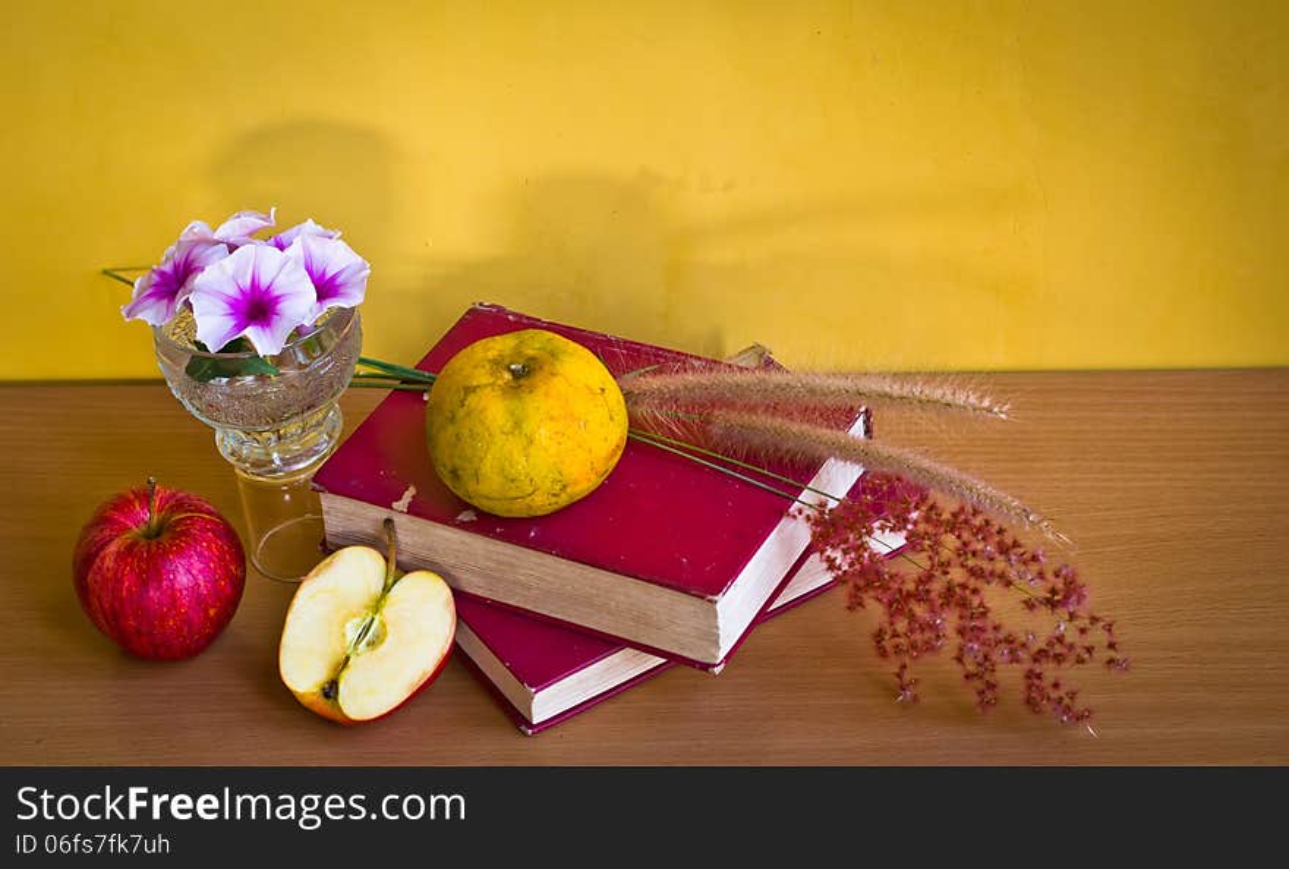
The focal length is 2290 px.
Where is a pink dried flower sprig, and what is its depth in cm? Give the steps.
Position in the image: (960, 597)
Endpoints: (810, 512), (1127, 667)
Apparent size = sqrt((1127 - 810)^2 + (667 - 512)^2) = 353 px
True size ≈ 14.5 cm
Distance = focal length * true size / apparent size = 2290 * 14.5 / 353 = 94.1 cm
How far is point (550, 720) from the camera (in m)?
0.934
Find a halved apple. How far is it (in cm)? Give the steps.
Position in the image: (365, 635)
Endpoints: (296, 698), (435, 573)
Apparent size = sqrt((435 - 296)^2 + (698 - 573)^2) = 187 px
True size ≈ 7.6 cm
Distance = focal length * true size / apparent size = 2290 * 7.6 / 187 = 93.1 cm
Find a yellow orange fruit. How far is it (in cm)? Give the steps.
Position in the image: (525, 422)
Endpoints: (426, 434), (626, 411)
Apparent size = sqrt((626 - 426)^2 + (434 - 411)^2) = 201 px
True size ≈ 8.0 cm
Distance = focal length * true size / apparent size = 2290 * 8.0 / 201 = 91.1 cm
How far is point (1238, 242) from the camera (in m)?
1.109
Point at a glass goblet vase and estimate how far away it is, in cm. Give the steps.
Position in the image: (270, 428)
Endpoints: (252, 355), (299, 578)
Apparent size = sqrt((299 - 252)^2 + (578 - 355)^2) = 228 px
True size ≈ 9.8 cm
Distance = focal length * true size / apparent size = 2290 * 9.8 / 228 = 98.4 cm
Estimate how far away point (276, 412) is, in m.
0.971
